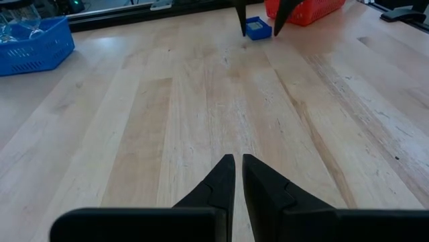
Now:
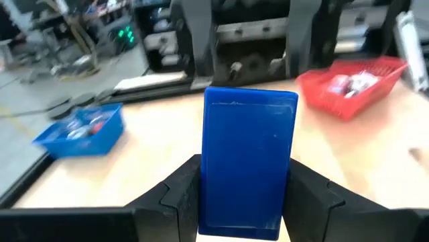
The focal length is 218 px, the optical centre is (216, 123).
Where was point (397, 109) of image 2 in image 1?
[350, 15]
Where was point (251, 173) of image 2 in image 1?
moved
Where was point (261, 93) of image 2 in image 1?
moved
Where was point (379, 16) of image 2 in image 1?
out of view
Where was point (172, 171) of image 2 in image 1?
[133, 73]
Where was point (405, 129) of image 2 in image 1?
[356, 26]
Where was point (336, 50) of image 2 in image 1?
out of view
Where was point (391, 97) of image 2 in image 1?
[345, 9]
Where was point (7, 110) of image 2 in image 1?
out of view
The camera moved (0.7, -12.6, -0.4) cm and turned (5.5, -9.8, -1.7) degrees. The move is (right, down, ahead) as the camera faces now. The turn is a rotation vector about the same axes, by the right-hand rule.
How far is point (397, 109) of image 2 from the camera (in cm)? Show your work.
In image 1: (350, 15)
Lens distortion: small
Corrected for the turn = (350, 15) rotated by (-5.5, 9.8, 1.7) degrees = (404, 33)
Parallax in y = 33 − 109 = -76 px
Pixels from centre = 33 − 123 = -90 px
Depth = (focal length × move down − pixels from centre × move ahead) ÷ parallax = (218 × (-12.6) − (-90) × (-0.4)) ÷ (-76) = (-2746.8 − 36) ÷ (-76) = -2782.8 ÷ (-76) = 36.6 cm
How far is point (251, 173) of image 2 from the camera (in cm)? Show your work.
In image 1: it moved, so can't triangulate
Estimated depth ≈ 8.3 cm
